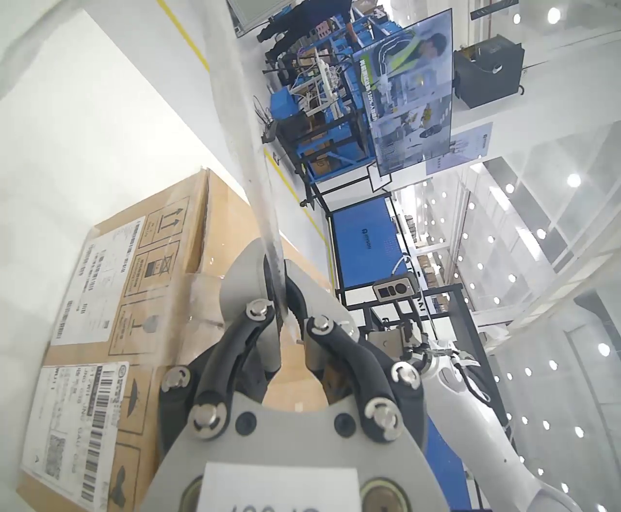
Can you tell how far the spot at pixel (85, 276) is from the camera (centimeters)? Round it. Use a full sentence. The spot at pixel (85, 276) has a depth from the camera of 20 cm.
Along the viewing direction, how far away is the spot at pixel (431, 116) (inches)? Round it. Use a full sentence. Along the camera's viewing axis, the spot at pixel (431, 116) is 90 in out.
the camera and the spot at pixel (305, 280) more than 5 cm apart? yes
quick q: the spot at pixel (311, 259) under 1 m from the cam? no
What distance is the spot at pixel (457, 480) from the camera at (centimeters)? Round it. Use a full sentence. Measured from the camera, the spot at pixel (457, 480) is 198 cm away.
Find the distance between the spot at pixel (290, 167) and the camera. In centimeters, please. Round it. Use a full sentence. The camera sees the spot at pixel (290, 167) at a depth of 299 cm.
